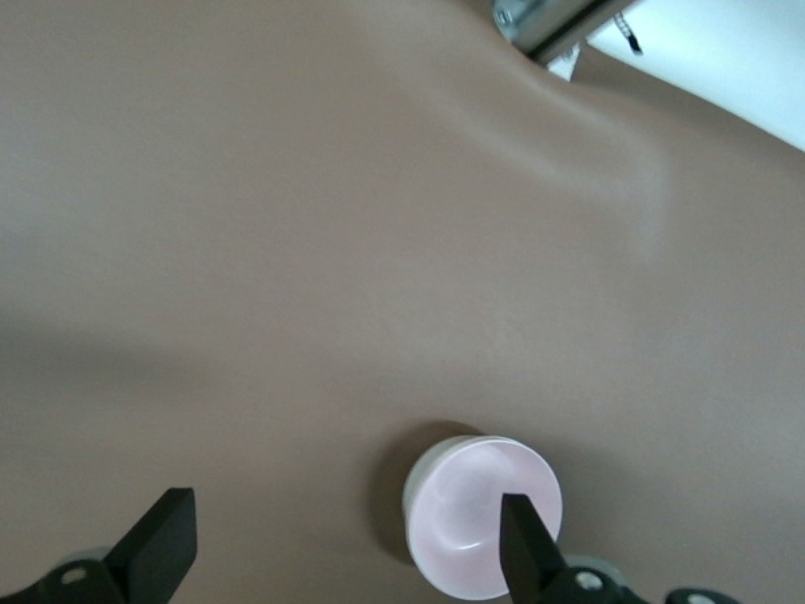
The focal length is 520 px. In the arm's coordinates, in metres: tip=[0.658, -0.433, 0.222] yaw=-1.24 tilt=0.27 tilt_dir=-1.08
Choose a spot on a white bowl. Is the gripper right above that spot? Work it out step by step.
White bowl: pixel (411, 501)
Where the gripper would land: (286, 400)
Gap right in the image ≈ 0.082 m
Gap up in the image ≈ -0.070 m
Image right, in the arm's axes = (cos(yaw), sin(yaw)) = (cos(-1.24), sin(-1.24)) = (0.325, -0.946)
Image up, in the arm's axes = (-sin(yaw), cos(yaw)) = (0.946, 0.325)
Move = gap right × image right + gap up × image up = 0.082 × (0.325, -0.946) + (-0.070) × (0.946, 0.325) = (-0.040, -0.100) m
New position = tip + move = (0.658, -0.433) + (-0.040, -0.100) = (0.618, -0.533) m
Distance to move = √((-0.040)² + (-0.100)²) = 0.108 m
Lined up (within 0.02 m)? 0.108 ≥ 0.02, so no
